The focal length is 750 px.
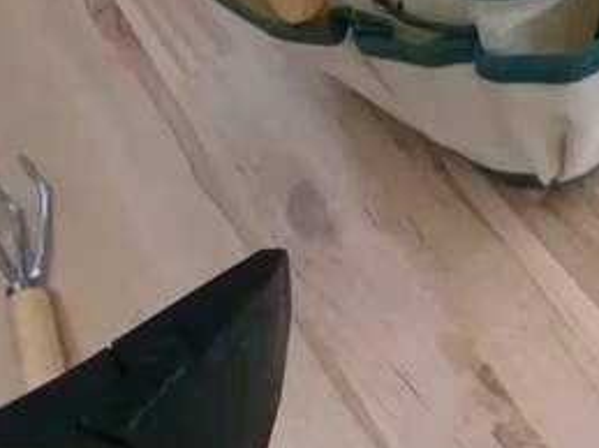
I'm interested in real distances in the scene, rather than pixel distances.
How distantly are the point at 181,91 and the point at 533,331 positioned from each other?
0.699ft

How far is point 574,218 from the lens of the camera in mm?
281

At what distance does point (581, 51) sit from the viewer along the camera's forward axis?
19.3 cm

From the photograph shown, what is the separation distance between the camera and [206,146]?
36.3cm

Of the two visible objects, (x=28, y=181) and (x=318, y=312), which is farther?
(x=28, y=181)

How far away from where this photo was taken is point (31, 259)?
0.37m

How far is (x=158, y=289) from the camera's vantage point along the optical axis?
339mm

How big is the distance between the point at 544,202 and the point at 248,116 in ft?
0.48

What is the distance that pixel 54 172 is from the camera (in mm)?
391

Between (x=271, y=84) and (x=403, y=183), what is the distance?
0.09 metres

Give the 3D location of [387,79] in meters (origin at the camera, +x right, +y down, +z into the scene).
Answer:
(0.030, -0.049, 0.250)

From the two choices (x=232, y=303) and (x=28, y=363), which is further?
(x=28, y=363)

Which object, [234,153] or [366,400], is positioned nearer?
[366,400]

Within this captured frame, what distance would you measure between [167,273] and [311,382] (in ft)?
0.28

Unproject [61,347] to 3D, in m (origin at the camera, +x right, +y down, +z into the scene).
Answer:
(-0.100, 0.052, 0.344)

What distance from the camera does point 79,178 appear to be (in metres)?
0.38

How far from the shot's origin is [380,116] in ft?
1.10

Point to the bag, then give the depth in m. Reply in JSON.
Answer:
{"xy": [558, 56], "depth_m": 0.197}
